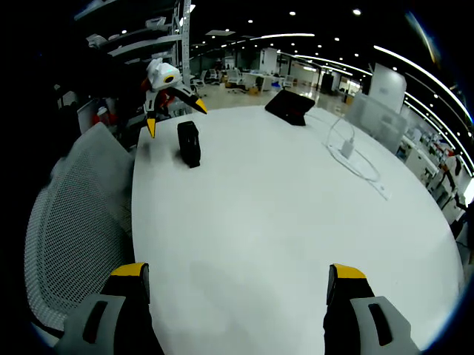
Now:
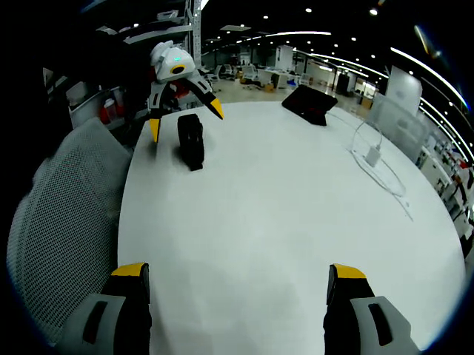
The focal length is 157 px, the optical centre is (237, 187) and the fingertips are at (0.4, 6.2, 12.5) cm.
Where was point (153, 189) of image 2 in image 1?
[156, 189]
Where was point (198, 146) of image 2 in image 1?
[195, 149]
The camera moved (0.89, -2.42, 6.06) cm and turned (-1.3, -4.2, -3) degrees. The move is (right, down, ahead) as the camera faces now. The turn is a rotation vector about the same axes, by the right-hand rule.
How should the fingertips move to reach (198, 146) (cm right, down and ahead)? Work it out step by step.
Match in image 1: (195, 149)
Lens distortion: small
With the camera's turn undone = (195, 149) rotated by (1.3, 4.2, 3) degrees = (209, 144)
Disparity in x = 209 - 198 = 11 px
Pixels from centre = 209 - 237 = -28 px
Depth = (focal length * move right - pixels from centre * move ahead) / disparity = (157 * 0.89 - (-28) * 6.06) / 11 = (139.73 - (-169.68)) / 11 = 309.41 / 11 = 28.1 cm
Right of the camera ~ -7.5 cm
Down from the camera ~ -7.7 cm
From the fingertips = (right, down, depth) - fingertips = (-7.5, -7.7, 28.1) - (0.4, 6.2, 12.5) = (-7.9, -13.9, 15.6) cm
Would the fingertips close on that exact spot? no
